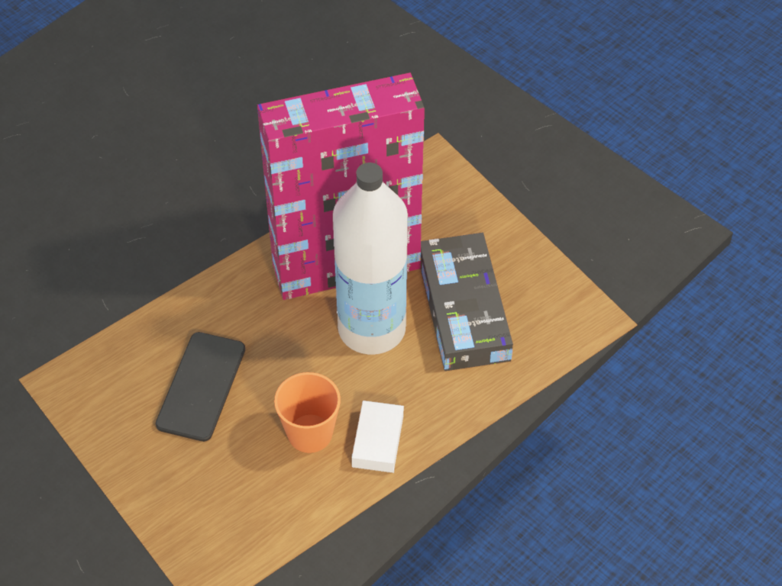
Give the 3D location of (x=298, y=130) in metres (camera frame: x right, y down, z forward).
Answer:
(-0.107, -0.188, 1.895)

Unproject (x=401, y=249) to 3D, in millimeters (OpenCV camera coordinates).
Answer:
(12, -51, 1951)

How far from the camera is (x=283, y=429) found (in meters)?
2.033

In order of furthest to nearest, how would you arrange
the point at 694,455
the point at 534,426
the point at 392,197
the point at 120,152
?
the point at 694,455, the point at 120,152, the point at 534,426, the point at 392,197

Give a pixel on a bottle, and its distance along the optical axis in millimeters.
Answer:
[370,263], 1939 millimeters

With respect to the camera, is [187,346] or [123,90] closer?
[187,346]

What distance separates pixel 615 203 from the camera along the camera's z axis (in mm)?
2244

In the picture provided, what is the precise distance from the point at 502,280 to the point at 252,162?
1.305ft

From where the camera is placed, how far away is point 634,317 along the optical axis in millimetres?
2133

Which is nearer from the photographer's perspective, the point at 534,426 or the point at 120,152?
the point at 534,426

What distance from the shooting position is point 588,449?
9.350ft

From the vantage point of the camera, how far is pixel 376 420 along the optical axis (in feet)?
6.603

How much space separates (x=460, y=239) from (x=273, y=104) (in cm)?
36.0

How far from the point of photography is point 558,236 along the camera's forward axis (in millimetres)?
2210

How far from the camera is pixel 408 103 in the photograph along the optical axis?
1.920 m

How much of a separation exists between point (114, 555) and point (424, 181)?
0.683 m

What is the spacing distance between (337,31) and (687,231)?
2.001 feet

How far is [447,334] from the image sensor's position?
2065 millimetres
